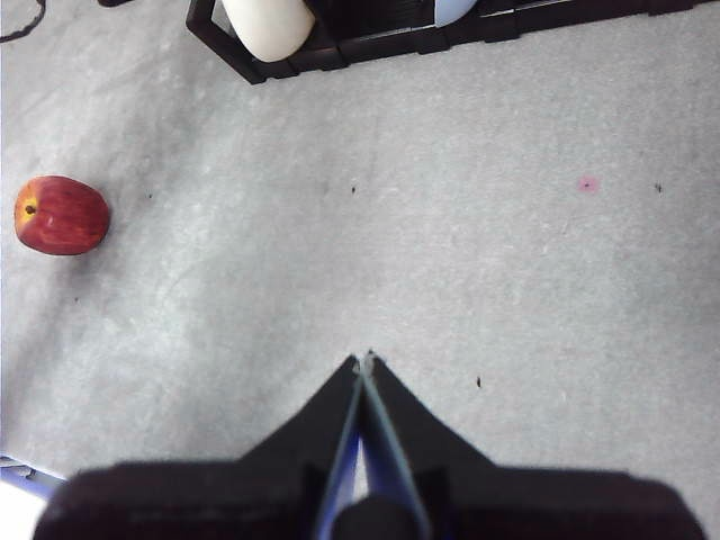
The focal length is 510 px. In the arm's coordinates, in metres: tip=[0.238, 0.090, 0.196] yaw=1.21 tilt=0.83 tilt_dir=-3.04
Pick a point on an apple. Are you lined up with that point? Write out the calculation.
Apple: pixel (61, 214)
Going straight down, the gripper lands at: (509, 416)
Offset right in the picture ~ -0.357 m
Offset up in the picture ~ 0.174 m
Picture right, in the arm's axes = (cos(yaw), sin(yaw)) = (cos(1.21), sin(1.21)) = (0.353, 0.936)
Picture up, in the arm's axes = (-sin(yaw), cos(yaw)) = (-0.936, 0.353)
Move = offset right * picture right + offset up * picture up = -0.357 * (0.353, 0.936) + 0.174 * (-0.936, 0.353) = (-0.289, -0.273) m
Goal = tip + move = (0.238, 0.090) + (-0.289, -0.273) = (-0.051, -0.183) m
Length of the move = sqrt((-0.289)**2 + (-0.273)**2) = 0.398 m
Lined up (within 0.02 m)? 0.398 >= 0.02, so no
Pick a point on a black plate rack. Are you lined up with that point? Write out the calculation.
Black plate rack: pixel (356, 30)
Going straight down, the gripper lands at: (509, 416)
Offset right in the picture ~ -0.088 m
Offset up in the picture ~ 0.295 m
Picture right, in the arm's axes = (cos(yaw), sin(yaw)) = (cos(1.21), sin(1.21)) = (0.353, 0.936)
Picture up, in the arm's axes = (-sin(yaw), cos(yaw)) = (-0.936, 0.353)
Move = offset right * picture right + offset up * picture up = -0.088 * (0.353, 0.936) + 0.295 * (-0.936, 0.353) = (-0.307, 0.022) m
Goal = tip + move = (0.238, 0.090) + (-0.307, 0.022) = (-0.069, 0.112) m
Length of the move = sqrt((-0.307)**2 + 0.022**2) = 0.308 m
Lined up (within 0.02 m)? 0.308 >= 0.02, so no
